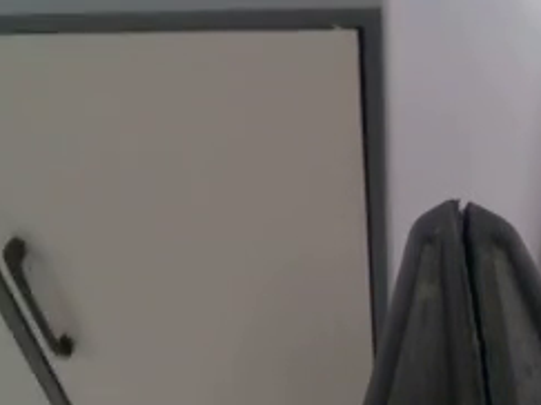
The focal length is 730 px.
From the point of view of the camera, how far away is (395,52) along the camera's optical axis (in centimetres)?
68.9

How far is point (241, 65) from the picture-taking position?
39.1cm

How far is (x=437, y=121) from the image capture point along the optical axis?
2.380 ft

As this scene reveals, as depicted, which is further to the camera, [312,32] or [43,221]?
[43,221]

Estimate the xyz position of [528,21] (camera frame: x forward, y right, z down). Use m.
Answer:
(0.647, 0.235, -0.166)

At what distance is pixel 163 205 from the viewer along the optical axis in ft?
1.500

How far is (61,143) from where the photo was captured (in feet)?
1.435

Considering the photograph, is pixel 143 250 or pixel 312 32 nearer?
pixel 312 32

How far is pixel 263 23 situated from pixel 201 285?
0.195 metres

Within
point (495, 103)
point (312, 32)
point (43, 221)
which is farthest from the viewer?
point (495, 103)

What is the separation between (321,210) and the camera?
1.460ft

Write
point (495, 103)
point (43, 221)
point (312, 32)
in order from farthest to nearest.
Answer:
point (495, 103)
point (43, 221)
point (312, 32)

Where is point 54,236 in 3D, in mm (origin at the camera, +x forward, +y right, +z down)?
(484, -131, 23)

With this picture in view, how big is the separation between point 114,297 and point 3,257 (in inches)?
2.85

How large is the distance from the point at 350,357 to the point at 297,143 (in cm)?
19.2

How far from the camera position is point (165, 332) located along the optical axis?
0.532 meters

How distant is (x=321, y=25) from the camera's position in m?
0.371

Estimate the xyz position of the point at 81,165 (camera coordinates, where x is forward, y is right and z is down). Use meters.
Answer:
(0.445, -0.105, -0.020)

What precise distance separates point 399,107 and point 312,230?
0.309 m

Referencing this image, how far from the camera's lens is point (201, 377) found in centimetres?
56.4

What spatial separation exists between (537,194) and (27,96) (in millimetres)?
541

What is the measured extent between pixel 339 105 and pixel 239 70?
0.180ft
